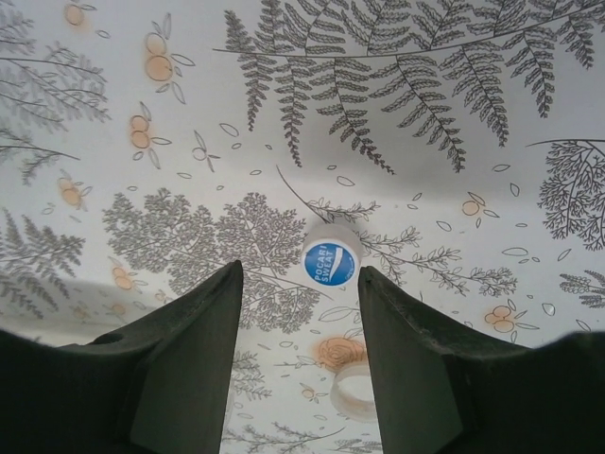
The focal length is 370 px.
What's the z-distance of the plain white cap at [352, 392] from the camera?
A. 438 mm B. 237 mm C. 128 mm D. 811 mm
B. 237 mm
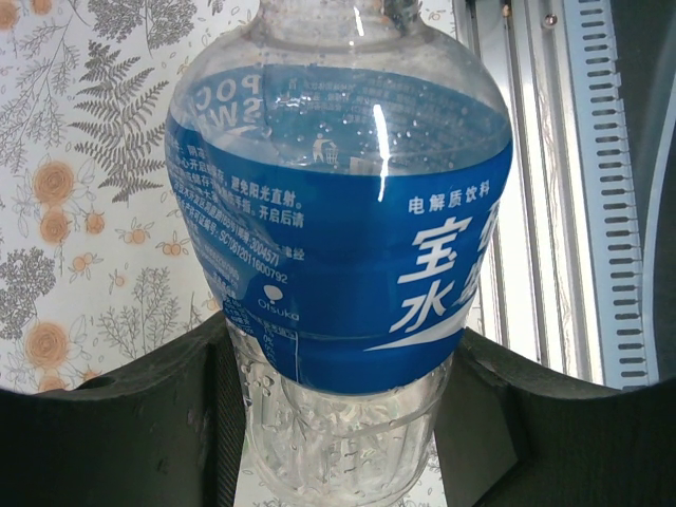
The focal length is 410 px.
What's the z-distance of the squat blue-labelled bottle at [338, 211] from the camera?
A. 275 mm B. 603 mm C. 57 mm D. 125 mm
C. 57 mm
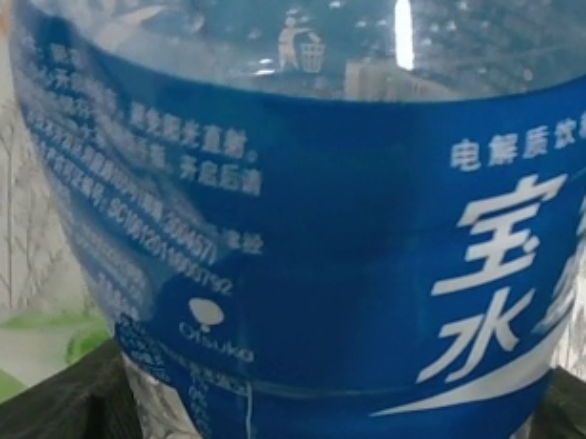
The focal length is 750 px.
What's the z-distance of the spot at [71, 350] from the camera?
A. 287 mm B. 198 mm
A. 287 mm
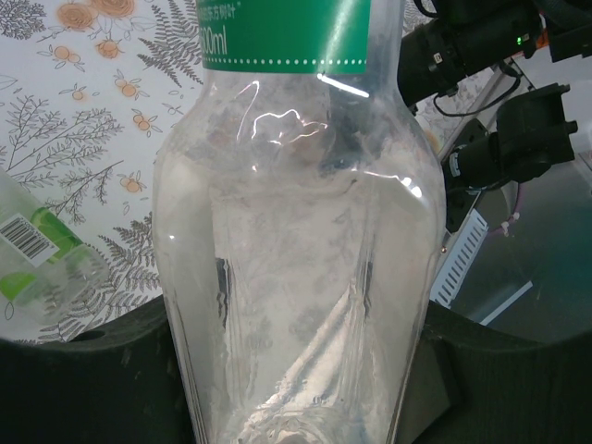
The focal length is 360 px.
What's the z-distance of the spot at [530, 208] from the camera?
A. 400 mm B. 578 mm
B. 578 mm
